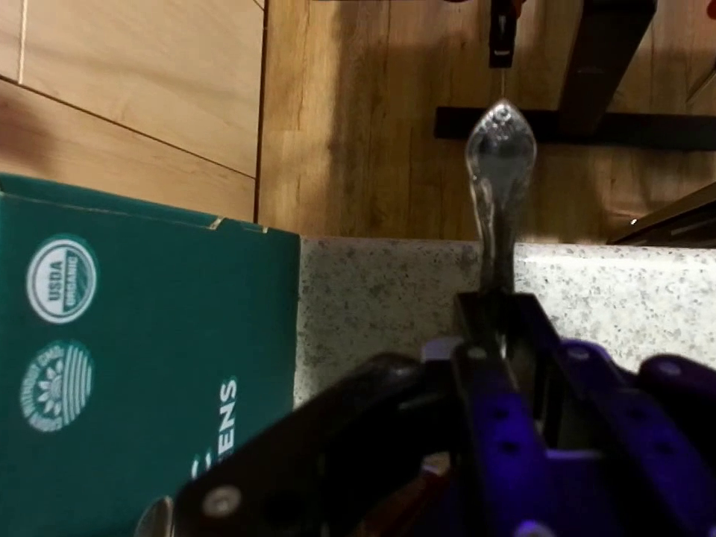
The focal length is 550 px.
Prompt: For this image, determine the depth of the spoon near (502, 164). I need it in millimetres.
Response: ~166 millimetres.

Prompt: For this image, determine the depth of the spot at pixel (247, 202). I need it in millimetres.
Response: ~1260 millimetres.

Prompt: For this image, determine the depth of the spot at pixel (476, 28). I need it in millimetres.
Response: ~1253 millimetres.

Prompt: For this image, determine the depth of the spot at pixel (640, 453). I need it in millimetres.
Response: ~85 millimetres.

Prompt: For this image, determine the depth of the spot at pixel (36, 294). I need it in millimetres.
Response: ~220 millimetres.

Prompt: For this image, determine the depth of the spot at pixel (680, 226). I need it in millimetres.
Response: ~680 millimetres.

